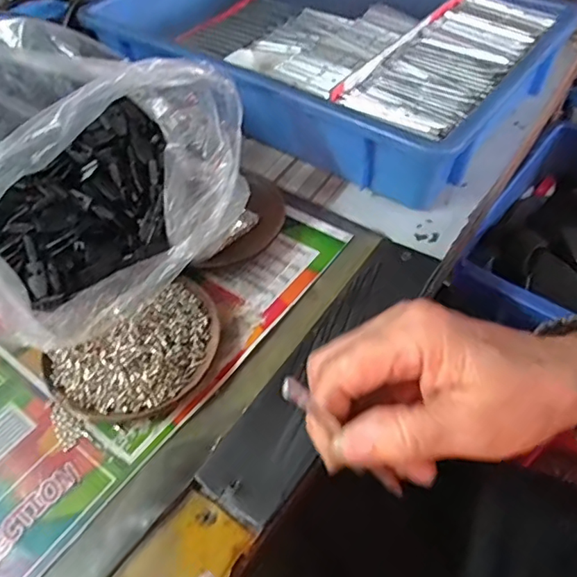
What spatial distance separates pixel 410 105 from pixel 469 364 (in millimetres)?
292

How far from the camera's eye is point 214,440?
1.063 feet

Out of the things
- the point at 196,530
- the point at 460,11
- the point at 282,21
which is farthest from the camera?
the point at 282,21

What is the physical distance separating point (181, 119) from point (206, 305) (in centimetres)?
14.3

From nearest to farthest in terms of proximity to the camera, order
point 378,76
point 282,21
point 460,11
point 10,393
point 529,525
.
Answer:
point 10,393
point 529,525
point 378,76
point 460,11
point 282,21

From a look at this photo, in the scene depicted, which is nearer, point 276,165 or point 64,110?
point 64,110

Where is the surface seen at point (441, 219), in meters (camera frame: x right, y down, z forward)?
(0.127, -0.058, 0.452)

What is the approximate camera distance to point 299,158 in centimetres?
50.4

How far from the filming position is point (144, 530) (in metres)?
0.29

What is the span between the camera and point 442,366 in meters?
0.22

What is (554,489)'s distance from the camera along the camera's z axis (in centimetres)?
40.5

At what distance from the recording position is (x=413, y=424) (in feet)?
0.70

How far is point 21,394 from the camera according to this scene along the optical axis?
0.35 metres

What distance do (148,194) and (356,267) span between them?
0.542 feet

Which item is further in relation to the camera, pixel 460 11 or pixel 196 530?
pixel 460 11

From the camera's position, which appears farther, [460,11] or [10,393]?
[460,11]

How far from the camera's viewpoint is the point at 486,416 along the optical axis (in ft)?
0.70

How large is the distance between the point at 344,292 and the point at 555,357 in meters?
0.18

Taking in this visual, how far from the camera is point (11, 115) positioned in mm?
328

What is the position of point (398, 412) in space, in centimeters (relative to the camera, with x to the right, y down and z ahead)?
(4.3, 4.9, 21.5)

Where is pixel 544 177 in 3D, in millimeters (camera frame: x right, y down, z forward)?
(321, -140, 685)

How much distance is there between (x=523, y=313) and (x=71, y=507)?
37.8 cm

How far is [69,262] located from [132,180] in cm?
8.1
